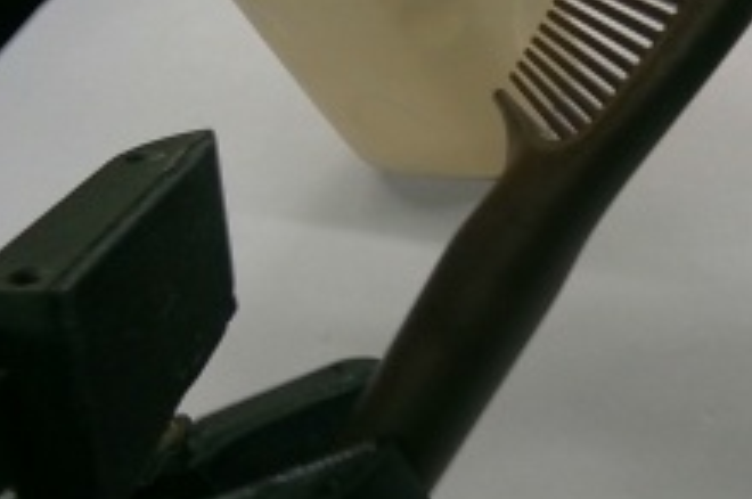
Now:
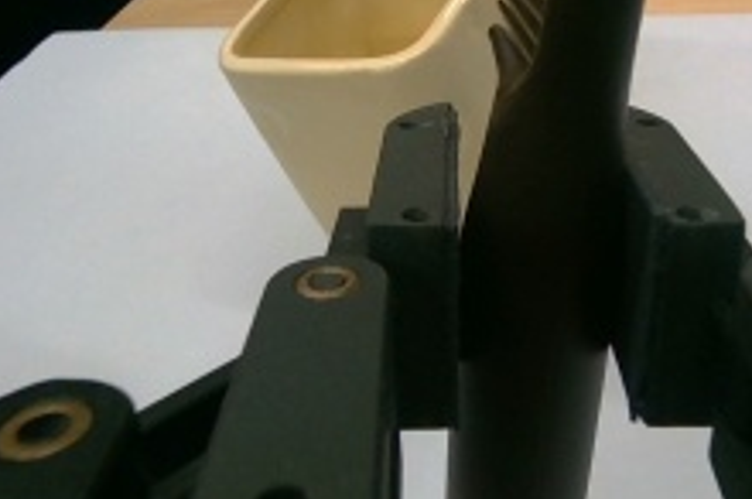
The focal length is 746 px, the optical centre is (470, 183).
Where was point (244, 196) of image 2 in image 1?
[265, 109]
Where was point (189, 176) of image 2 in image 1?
[213, 94]
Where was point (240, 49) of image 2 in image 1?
out of view
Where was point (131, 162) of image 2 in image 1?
[157, 86]
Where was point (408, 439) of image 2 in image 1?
hidden
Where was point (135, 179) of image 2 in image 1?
[162, 102]
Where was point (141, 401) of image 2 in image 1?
hidden
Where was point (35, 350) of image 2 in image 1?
hidden
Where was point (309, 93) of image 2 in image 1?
out of view
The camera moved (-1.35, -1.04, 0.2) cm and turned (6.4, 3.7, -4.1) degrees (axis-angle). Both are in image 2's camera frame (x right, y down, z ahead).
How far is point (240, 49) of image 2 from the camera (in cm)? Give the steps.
In image 1: out of view, so can't triangulate
Depth ≈ 23.8 cm
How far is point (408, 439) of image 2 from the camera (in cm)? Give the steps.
In image 1: hidden, so can't triangulate
Depth ≈ 24.7 cm
